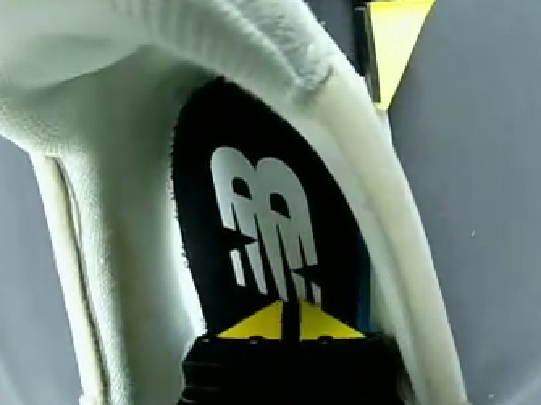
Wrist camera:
<question>How far off is the spot at pixel [536, 250] from whoever took this picture in cm?</question>
<answer>11 centimeters.</answer>
<question>Work out which of the spot at pixel [515, 296] and the spot at pixel [26, 226] is closer to the camera.</question>
<answer>The spot at pixel [515, 296].</answer>
<question>How far into the scene is the spot at pixel [493, 158], counting from the camera in cm?</question>
<answer>11 centimeters.</answer>
<question>Where along the depth axis is the spot at pixel [488, 65], counting from the camera in cm?</question>
<answer>11 centimeters.</answer>
<question>Tell me how far into the scene the spot at pixel [488, 137] sits, measured from the camera. Give it in cm.</question>
<answer>11 centimeters.</answer>
<question>depth of the spot at pixel [176, 146]
Give it in cm.</question>
<answer>12 centimeters.</answer>
<question>Can you estimate how far the spot at pixel [515, 296] is from the spot at pixel [488, 137] in cm?</question>
<answer>7 centimeters.</answer>
